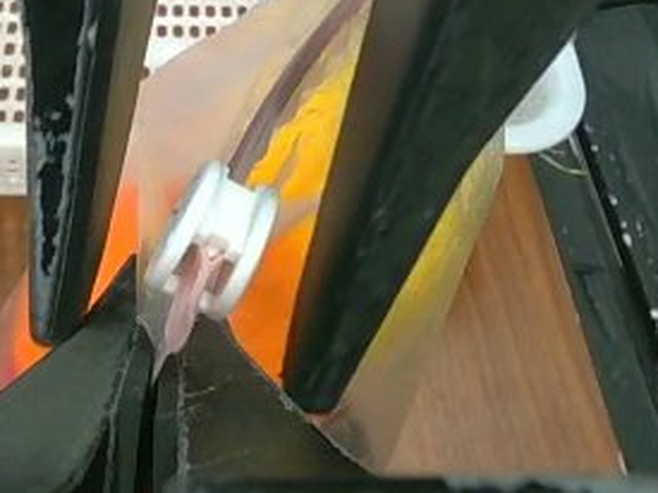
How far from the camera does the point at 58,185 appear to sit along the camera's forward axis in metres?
0.10

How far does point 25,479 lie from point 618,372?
43.9 cm

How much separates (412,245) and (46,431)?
44 mm

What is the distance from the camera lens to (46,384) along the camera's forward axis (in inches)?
3.68

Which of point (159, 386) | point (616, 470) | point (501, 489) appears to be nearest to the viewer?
point (501, 489)

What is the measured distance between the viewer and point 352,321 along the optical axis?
0.360ft

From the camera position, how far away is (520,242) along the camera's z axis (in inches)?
19.56

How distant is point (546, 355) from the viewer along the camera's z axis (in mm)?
469

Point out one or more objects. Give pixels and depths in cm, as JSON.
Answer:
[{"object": "white slider", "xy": [226, 230], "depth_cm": 11.5}]

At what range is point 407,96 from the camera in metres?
0.09

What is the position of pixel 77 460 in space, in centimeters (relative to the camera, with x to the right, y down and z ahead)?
(-2.0, 1.7, 7.5)

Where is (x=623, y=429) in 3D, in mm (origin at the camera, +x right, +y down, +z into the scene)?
(134, 83, 461)

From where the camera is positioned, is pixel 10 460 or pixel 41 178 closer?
pixel 10 460

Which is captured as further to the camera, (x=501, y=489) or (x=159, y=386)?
(x=159, y=386)

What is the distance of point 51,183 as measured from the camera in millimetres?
99

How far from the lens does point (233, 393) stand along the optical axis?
94 millimetres

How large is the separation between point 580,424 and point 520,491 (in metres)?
0.44

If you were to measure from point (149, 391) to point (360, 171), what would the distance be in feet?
0.11
